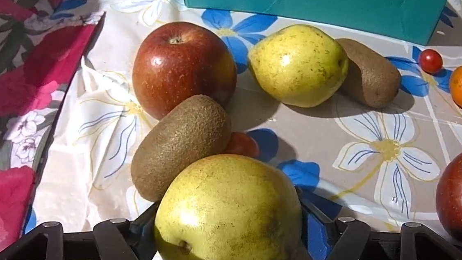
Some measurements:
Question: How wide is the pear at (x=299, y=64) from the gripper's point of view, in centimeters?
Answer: 5.8 cm

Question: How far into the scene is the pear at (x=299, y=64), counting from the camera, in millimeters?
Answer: 186 mm

